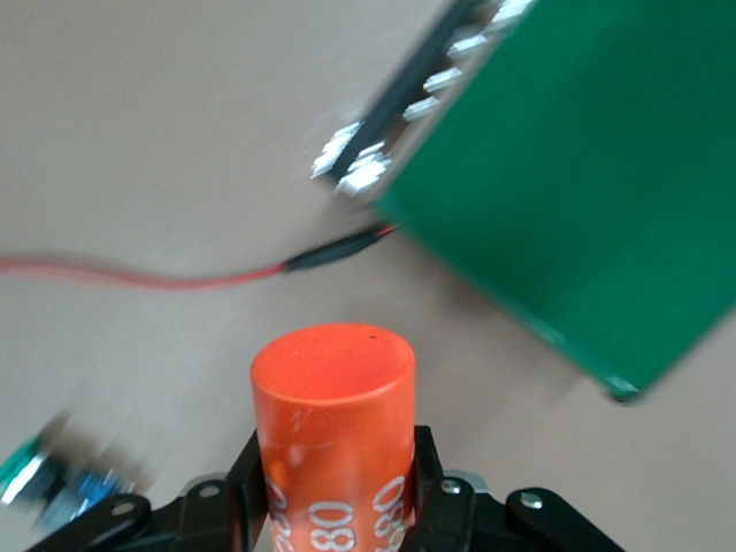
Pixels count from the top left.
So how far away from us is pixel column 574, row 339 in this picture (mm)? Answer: 196 mm
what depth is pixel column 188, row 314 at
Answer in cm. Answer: 27.1 cm
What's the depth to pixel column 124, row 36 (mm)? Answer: 229 mm
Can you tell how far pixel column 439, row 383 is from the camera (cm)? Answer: 27.9 cm
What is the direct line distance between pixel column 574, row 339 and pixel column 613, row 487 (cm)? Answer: 16.6 cm
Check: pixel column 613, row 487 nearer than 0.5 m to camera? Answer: yes
